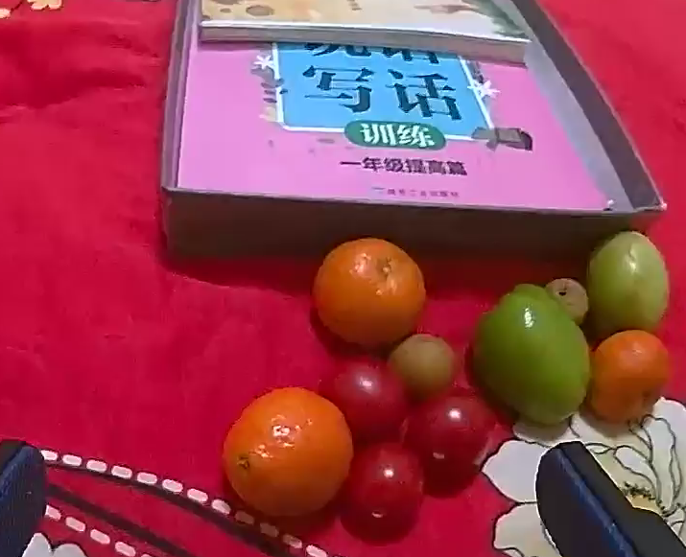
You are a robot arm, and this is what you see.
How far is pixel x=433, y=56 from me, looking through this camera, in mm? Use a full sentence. Pixel x=433, y=56 has a depth from the camera of 334 mm.
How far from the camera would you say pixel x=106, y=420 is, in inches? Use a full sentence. From where the picture was taken, pixel x=106, y=420 is about 7.3 in away.
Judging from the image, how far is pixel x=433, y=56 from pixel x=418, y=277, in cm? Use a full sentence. As the crow flies, pixel x=433, y=56 to pixel x=418, y=277 is 17.8 cm.
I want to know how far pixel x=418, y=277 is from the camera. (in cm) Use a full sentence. The z-distance from the camera to pixel x=418, y=277 is 21.8 cm.
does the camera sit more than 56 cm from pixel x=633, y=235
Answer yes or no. No
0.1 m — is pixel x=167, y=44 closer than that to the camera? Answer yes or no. No
